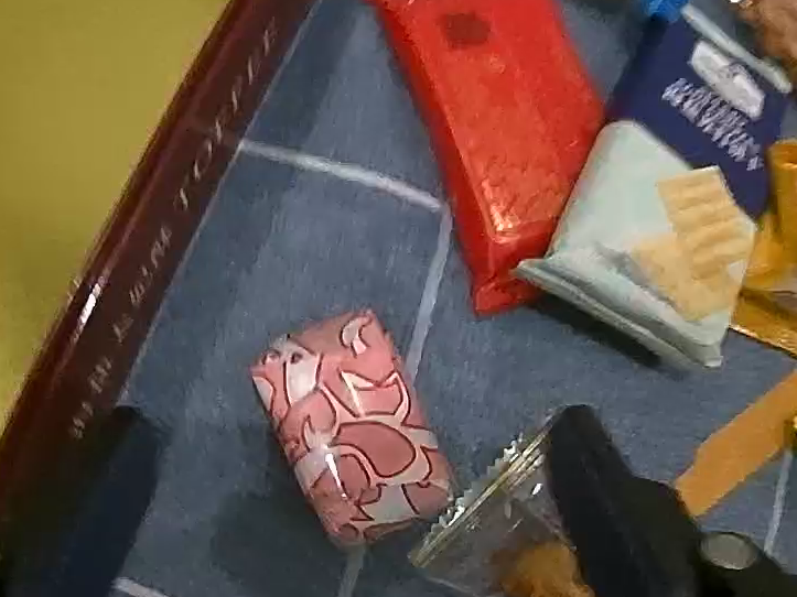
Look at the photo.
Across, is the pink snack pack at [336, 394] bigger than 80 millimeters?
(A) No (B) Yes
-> A
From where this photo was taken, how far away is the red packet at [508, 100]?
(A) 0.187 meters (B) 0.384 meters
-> A
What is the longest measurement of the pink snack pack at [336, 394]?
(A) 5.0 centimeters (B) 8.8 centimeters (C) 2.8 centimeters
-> A
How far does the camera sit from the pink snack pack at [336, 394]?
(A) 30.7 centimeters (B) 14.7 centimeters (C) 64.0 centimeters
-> B
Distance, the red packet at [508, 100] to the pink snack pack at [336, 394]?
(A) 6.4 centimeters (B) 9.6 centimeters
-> B
